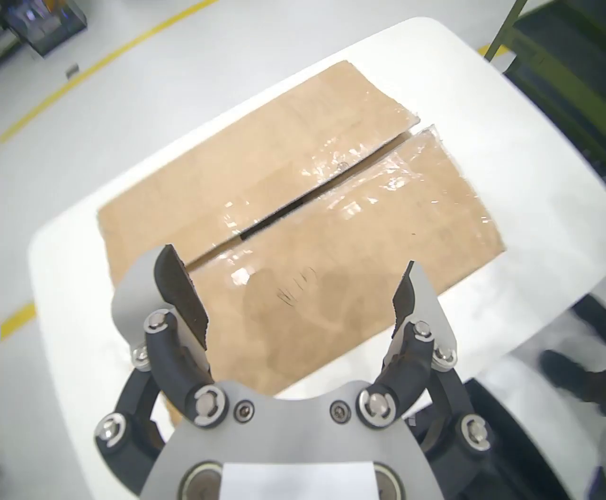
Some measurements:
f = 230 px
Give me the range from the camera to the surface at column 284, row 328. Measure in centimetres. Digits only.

18.2

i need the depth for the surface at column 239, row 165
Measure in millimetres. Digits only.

214

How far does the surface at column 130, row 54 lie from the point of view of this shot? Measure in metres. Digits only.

1.419

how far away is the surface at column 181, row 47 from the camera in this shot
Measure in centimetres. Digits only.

137.1

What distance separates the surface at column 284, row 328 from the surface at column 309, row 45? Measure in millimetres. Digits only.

1645

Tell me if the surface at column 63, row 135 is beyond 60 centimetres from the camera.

Yep.

